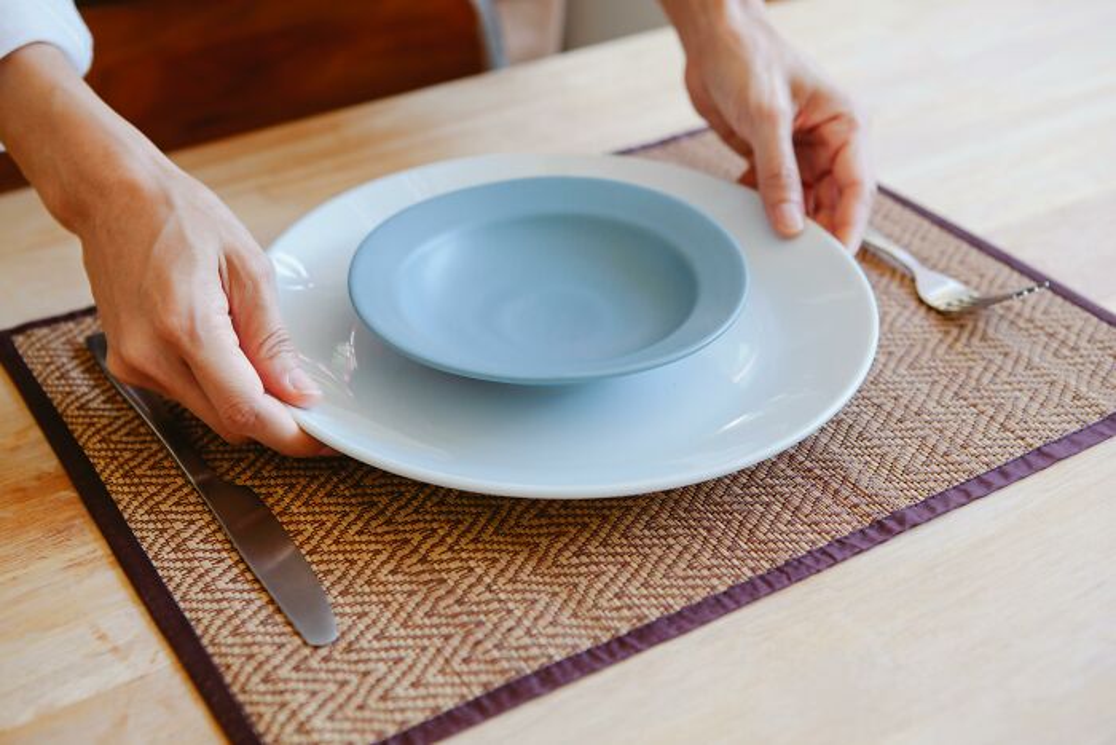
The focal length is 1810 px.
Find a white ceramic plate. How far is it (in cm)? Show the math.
Location: (590, 418)
Edges: (298, 346), (868, 361)
Size in the image = √((868 − 298)² + (361 − 346)²) = 570 px
Physical size ≈ 24.5 cm
Distance = focal length × physical size ÷ size in the image = 1810 × 24.5 ÷ 570 = 77.8 cm
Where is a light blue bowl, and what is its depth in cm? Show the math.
Location: (547, 279)
Edges: (349, 283), (745, 276)
Size in the image = √((745 − 349)² + (283 − 276)²) = 396 px
Physical size ≈ 18.5 cm
Distance = focal length × physical size ÷ size in the image = 1810 × 18.5 ÷ 396 = 84.6 cm
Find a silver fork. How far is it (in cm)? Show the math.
Location: (938, 281)
Edges: (864, 246), (1043, 289)
Size in the image = √((1043 − 864)² + (289 − 246)²) = 184 px
Physical size ≈ 9.0 cm
Distance = focal length × physical size ÷ size in the image = 1810 × 9.0 ÷ 184 = 88.5 cm
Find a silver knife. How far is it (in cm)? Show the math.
Location: (238, 519)
Edges: (91, 337), (334, 637)
Size in the image = √((334 − 91)² + (637 − 337)²) = 386 px
Physical size ≈ 15.7 cm
Distance = focal length × physical size ÷ size in the image = 1810 × 15.7 ÷ 386 = 73.6 cm
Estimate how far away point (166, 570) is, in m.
0.73
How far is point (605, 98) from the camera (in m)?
1.13
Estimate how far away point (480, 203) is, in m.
0.88
